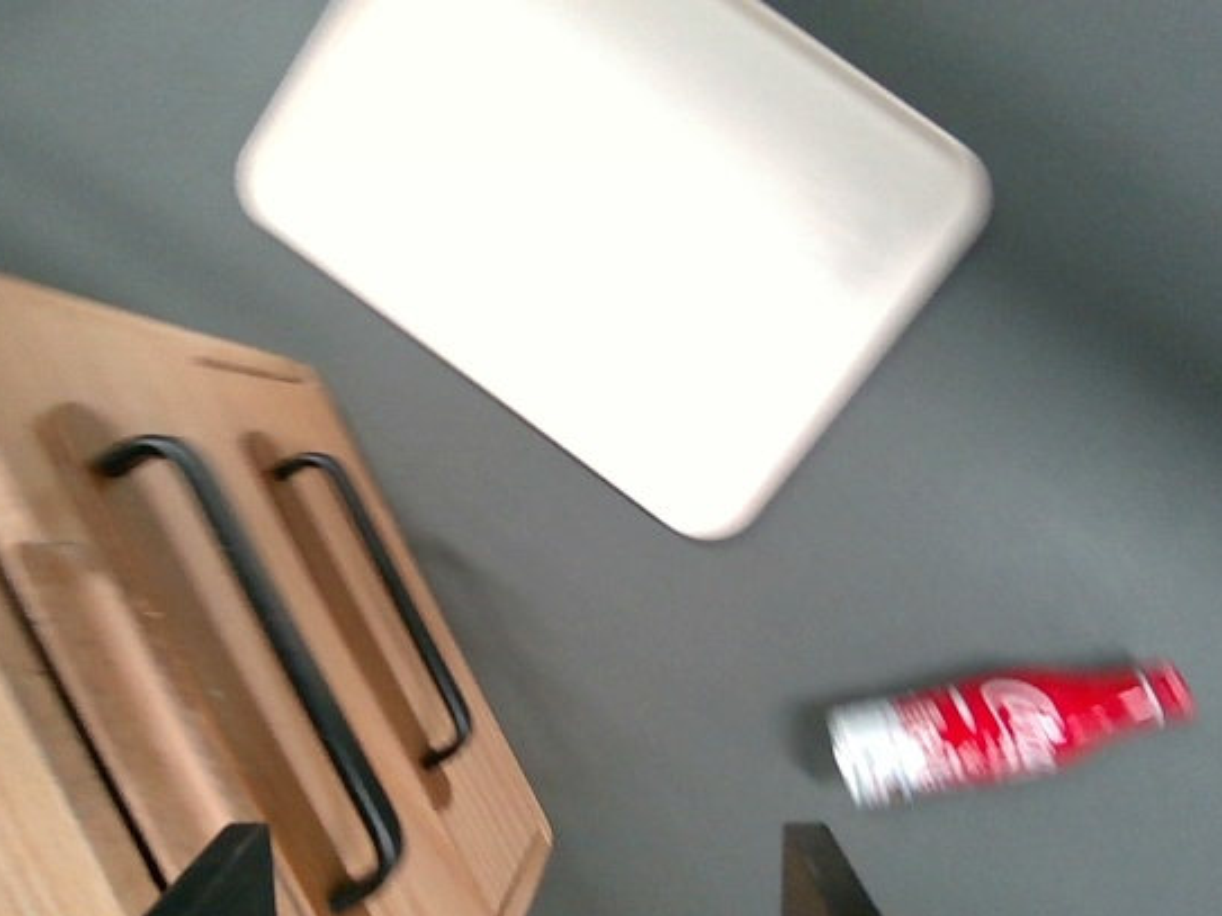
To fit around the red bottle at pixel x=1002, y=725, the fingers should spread 60 millimeters.
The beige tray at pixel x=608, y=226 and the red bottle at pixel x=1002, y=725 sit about 364 millimeters from each other.
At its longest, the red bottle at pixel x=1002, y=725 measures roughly 200 millimeters.
